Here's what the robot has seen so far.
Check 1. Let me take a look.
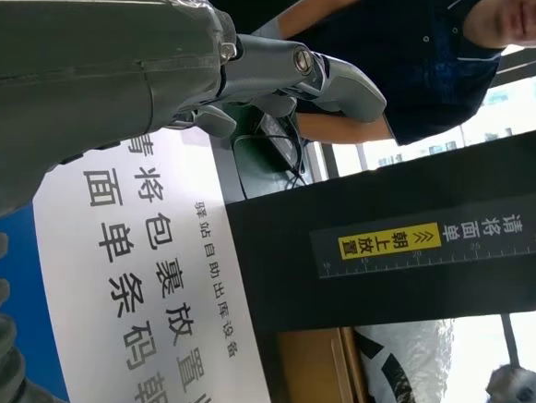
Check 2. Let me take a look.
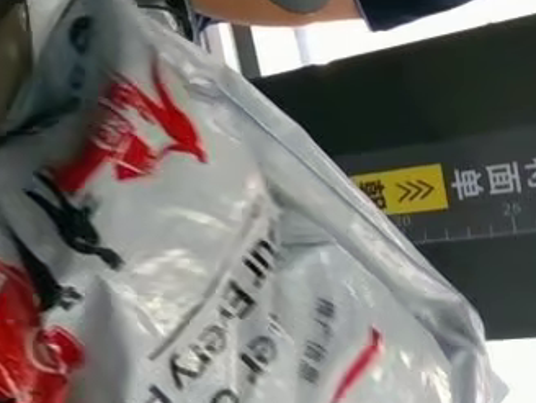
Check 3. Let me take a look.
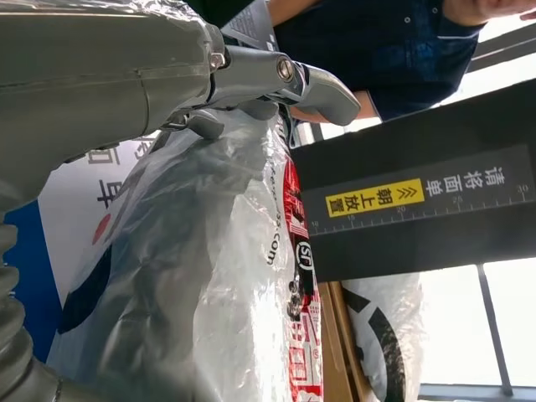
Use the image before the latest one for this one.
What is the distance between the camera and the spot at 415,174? 33.3 cm
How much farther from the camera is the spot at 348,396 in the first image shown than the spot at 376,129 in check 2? 9.0 cm
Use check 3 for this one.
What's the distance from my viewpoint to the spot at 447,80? 81.3 cm
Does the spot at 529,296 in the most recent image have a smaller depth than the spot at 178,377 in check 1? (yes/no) No
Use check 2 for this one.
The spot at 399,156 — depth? 33.3 cm
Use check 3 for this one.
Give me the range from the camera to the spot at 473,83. 225.1 cm
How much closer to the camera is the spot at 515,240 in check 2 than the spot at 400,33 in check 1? 51.0 cm
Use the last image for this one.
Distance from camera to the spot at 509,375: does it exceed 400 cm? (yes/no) No
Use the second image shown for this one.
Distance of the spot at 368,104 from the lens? 33.1 cm
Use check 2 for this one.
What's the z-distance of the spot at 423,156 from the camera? 33.0 cm
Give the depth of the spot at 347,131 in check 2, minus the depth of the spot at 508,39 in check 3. -174.8 cm
